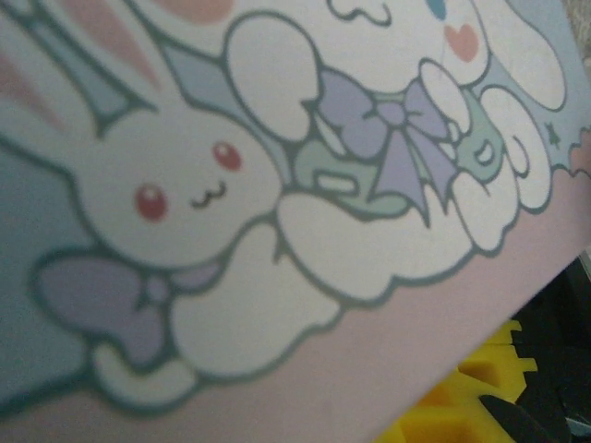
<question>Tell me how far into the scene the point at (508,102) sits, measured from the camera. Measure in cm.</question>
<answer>6 centimetres.</answer>
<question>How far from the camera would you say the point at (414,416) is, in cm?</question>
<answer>6 centimetres.</answer>
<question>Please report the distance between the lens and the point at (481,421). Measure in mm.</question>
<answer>55 millimetres.</answer>
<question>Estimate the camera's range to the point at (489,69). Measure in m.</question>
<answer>0.06 metres.</answer>
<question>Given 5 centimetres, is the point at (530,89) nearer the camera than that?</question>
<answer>No.</answer>
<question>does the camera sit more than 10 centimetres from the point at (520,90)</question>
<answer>No.</answer>
